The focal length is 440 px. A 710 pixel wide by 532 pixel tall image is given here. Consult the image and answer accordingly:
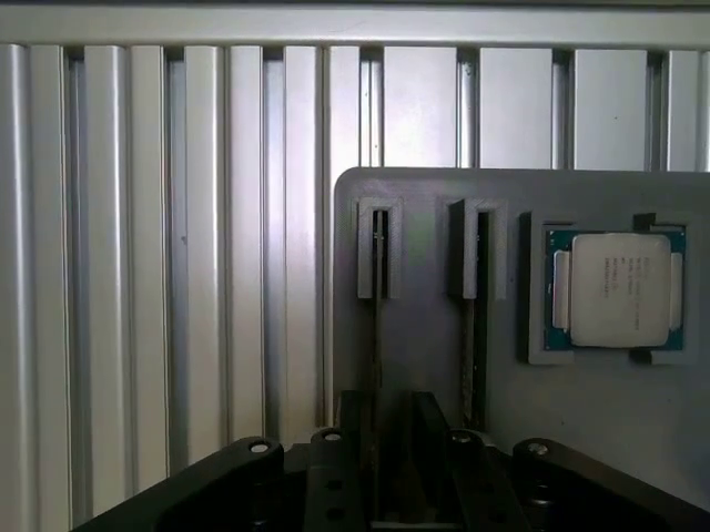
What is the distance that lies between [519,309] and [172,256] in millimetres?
143

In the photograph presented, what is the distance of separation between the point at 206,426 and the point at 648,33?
0.809ft

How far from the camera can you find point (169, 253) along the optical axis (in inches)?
7.13

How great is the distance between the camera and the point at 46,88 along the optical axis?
0.580ft

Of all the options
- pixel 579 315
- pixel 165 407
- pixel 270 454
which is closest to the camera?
pixel 270 454

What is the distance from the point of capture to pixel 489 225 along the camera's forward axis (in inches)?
5.91

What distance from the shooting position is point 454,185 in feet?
0.563

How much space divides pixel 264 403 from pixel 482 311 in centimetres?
9.7

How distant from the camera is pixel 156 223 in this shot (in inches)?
7.07

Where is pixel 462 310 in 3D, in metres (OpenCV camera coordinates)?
(0.042, 0.016, 0.172)

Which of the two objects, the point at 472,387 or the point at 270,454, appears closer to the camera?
the point at 270,454

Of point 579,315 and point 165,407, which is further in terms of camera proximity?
point 165,407

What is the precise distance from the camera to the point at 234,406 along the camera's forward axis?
0.596 ft

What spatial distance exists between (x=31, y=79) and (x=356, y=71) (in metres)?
0.133

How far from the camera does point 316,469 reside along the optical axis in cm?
9.1

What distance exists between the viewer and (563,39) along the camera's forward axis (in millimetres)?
179

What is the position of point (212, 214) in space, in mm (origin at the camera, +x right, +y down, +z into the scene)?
(-59, -23, 180)
